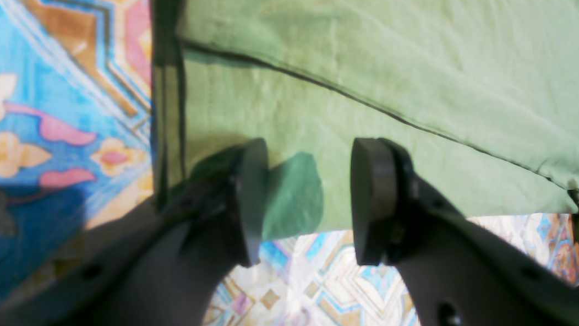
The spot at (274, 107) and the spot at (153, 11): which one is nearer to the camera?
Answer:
The spot at (153, 11)
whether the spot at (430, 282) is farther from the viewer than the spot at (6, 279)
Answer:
Nope
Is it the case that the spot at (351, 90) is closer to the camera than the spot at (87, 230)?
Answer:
Nope
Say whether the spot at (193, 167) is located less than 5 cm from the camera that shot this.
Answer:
Nope
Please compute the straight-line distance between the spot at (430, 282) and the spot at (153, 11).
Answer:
13.0 cm
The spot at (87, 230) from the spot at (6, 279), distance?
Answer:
2.5 cm
